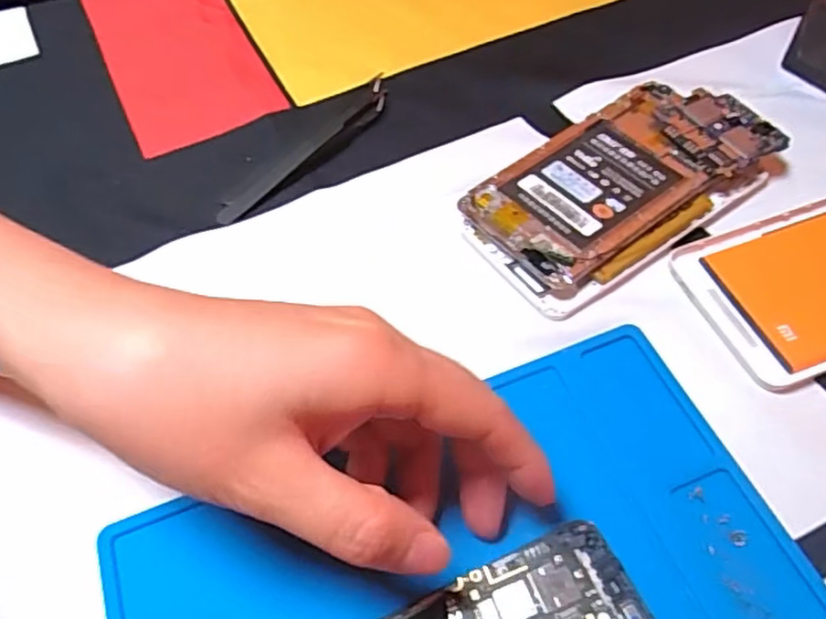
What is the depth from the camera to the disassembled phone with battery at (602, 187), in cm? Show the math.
Edge pixels: (492, 267), (746, 105)
Real span across the view ≈ 14.5 cm
Span in pixels = sqrt((746 - 492)^2 + (267 - 105)^2) = 301 px
Focal length ≈ 680 px
Distance from the camera = focal length * real span / span in pixels = 680 * 14.5 / 301 = 32.8 cm
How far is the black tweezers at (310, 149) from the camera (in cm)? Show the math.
Edge pixels: (217, 222), (386, 89)
Real span across the view ≈ 11.4 cm
Span in pixels = sqrt((386 - 217)^2 + (222 - 89)^2) = 215 px
Distance from the camera = focal length * real span / span in pixels = 680 * 11.4 / 215 = 36.1 cm
